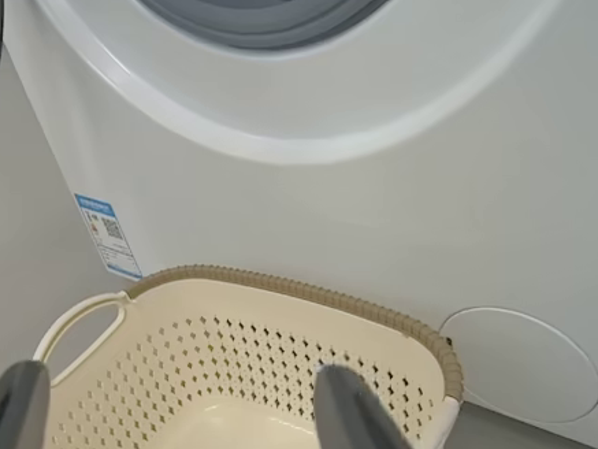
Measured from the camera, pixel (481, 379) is 499 millimetres away.
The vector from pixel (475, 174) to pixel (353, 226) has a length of 102 millimetres.
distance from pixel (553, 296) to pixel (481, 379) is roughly 105 millimetres
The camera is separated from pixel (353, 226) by 479 millimetres.
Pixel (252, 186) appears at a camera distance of 513 millimetres.
